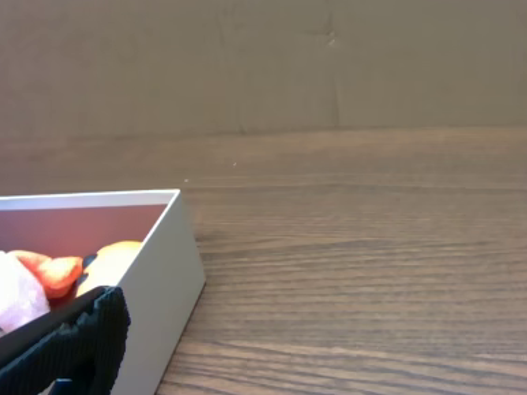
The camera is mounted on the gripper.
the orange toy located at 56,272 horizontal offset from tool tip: Left 0.22 meters
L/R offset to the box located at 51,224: Left 0.24 meters
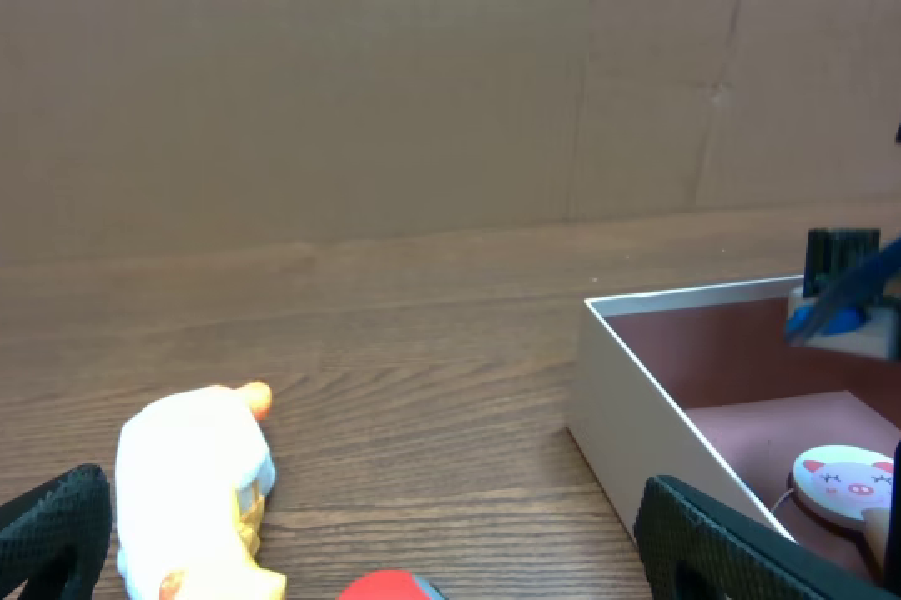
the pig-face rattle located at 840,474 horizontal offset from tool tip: Right 0.24 meters
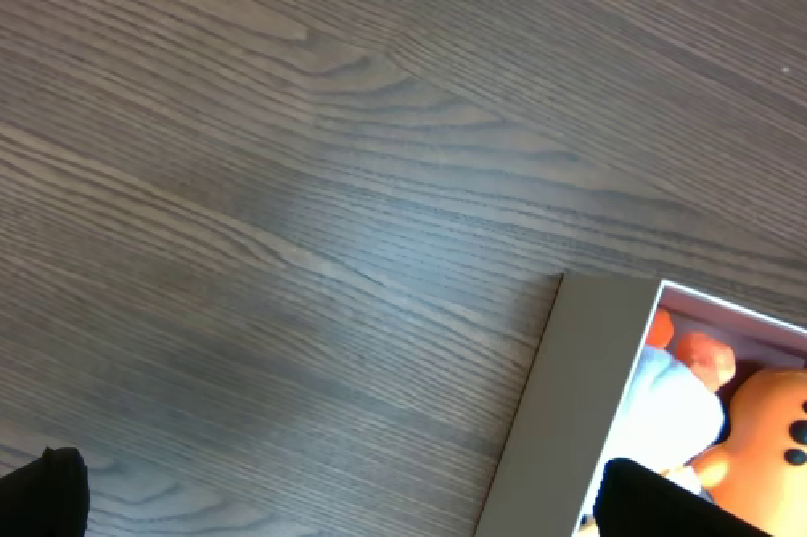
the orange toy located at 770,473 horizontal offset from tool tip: Right 0.25 meters
